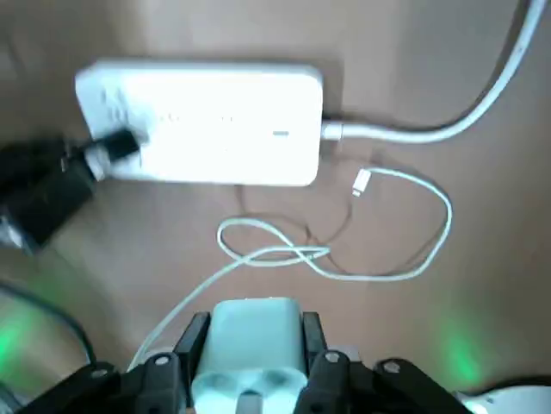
Would a 5.2 centimeters slot accommodate the strip widthwise?
No.

Please tell me the depth of the teal phone charger as seen from the camera. Roughly is fine.
13 centimeters.

I'm wondering how far the strip @ column 201, row 122 is from the teal phone charger @ column 252, row 341. Roughly is fine.
18 centimeters.

What depth does the camera see the strip at? Roughly is fine.
25 centimeters.

